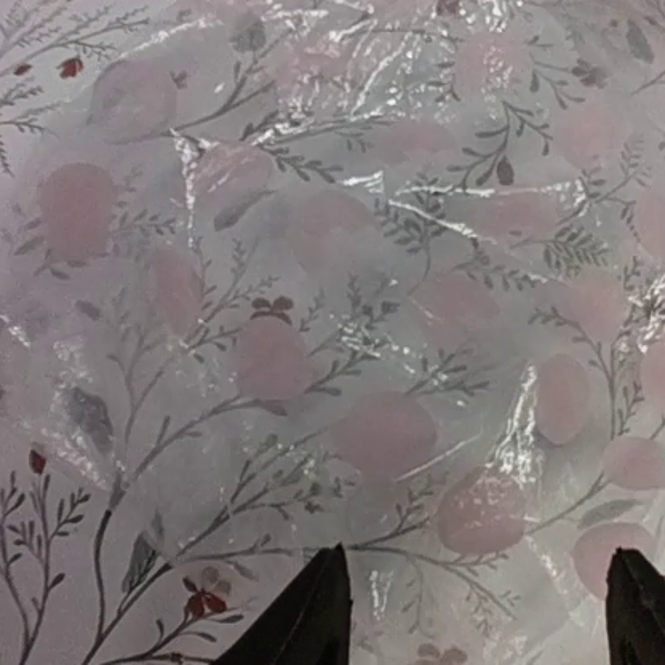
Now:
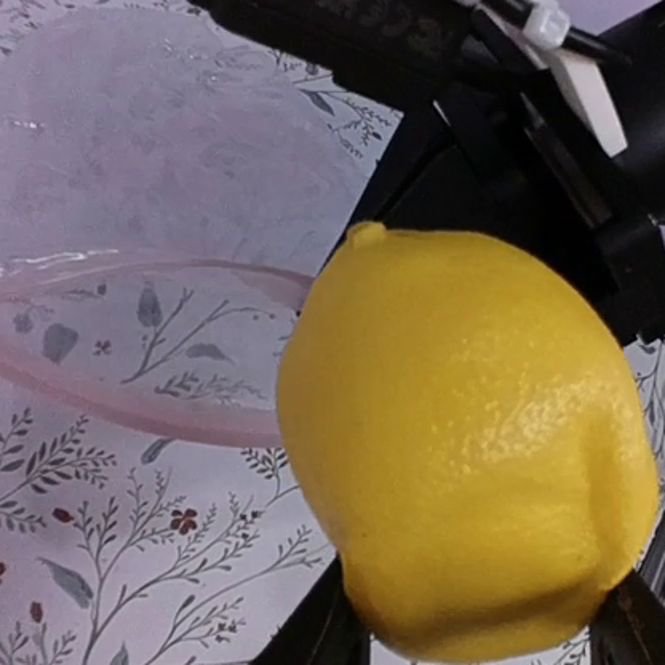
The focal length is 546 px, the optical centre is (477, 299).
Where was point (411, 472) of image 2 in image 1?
moved
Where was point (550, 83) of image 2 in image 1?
out of view
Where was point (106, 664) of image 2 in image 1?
[130, 540]
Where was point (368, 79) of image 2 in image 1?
moved
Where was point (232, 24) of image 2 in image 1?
moved
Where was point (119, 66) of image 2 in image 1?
out of view
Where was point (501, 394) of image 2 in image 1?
moved
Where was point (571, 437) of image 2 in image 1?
moved
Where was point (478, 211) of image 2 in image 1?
out of view
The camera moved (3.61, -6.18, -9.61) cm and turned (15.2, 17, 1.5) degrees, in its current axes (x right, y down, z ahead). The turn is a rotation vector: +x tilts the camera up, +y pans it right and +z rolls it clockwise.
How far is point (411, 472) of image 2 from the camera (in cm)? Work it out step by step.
Same point in image 1: it moved, so can't triangulate
Estimated depth: about 6.7 cm
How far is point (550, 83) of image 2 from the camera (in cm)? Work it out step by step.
Same point in image 1: out of view, so can't triangulate
Estimated depth: about 13.1 cm
